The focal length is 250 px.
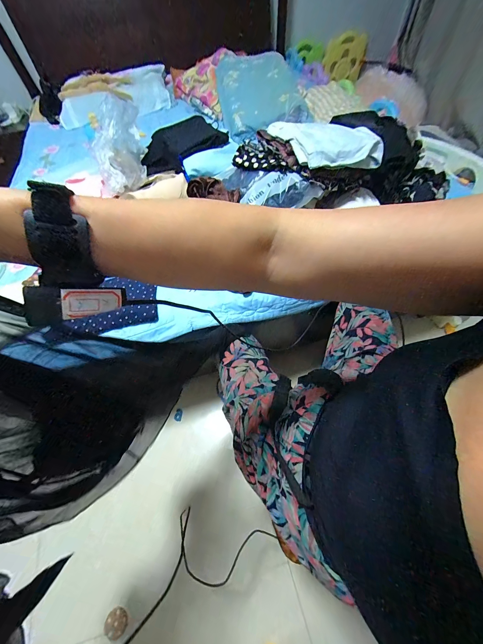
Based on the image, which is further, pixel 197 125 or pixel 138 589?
pixel 197 125

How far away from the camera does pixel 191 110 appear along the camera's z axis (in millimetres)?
1535

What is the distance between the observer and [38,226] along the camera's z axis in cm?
16.1

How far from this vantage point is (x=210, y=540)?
870mm

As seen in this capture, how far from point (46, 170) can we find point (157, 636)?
1.902m

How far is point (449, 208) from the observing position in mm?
175

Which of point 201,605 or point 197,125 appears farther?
point 197,125

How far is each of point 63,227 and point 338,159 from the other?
683 mm

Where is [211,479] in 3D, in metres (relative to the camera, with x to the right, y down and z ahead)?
(-0.120, 0.631, 0.984)

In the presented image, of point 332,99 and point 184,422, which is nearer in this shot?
point 184,422

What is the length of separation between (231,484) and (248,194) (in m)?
1.064

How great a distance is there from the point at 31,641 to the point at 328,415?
1.091 m

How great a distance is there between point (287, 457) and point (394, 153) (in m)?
0.845

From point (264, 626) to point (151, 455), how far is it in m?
0.627

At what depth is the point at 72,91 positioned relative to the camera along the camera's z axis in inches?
54.26

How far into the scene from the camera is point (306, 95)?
1.325m

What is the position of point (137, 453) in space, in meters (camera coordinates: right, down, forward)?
(-0.218, 0.275, 0.515)

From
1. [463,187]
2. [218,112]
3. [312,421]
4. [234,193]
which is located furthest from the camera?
[218,112]

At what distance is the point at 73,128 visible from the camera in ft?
4.929

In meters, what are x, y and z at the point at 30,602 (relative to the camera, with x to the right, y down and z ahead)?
(-0.360, 0.479, 0.418)

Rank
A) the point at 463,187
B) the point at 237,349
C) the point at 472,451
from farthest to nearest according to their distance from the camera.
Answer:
the point at 463,187, the point at 237,349, the point at 472,451

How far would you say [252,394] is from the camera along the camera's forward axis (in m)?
0.523

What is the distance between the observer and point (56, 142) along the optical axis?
1.362 m
